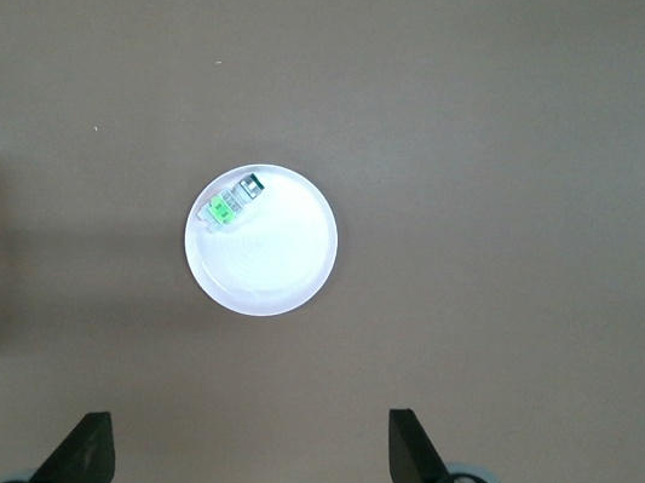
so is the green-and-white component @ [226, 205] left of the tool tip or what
Yes
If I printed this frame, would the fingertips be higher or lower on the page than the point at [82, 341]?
Lower
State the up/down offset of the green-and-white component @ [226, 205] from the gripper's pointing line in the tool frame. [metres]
Up by 0.066 m
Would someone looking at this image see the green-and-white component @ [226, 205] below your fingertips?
No
